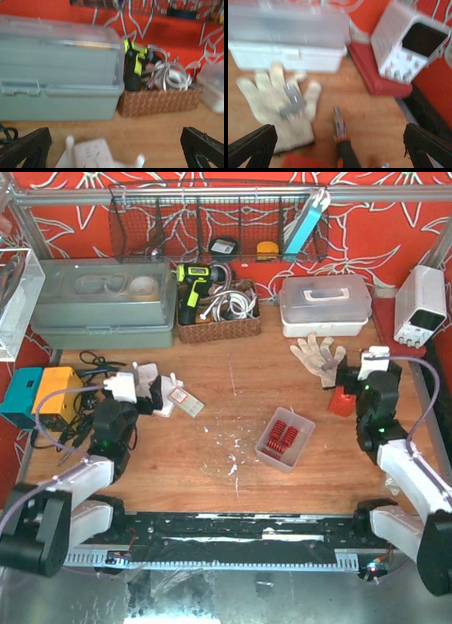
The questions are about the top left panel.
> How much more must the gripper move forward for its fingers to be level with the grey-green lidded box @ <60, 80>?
about 19.0 centimeters
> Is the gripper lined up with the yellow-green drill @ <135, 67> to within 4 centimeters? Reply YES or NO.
NO
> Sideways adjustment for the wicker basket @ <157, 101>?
right: 11.8 centimeters
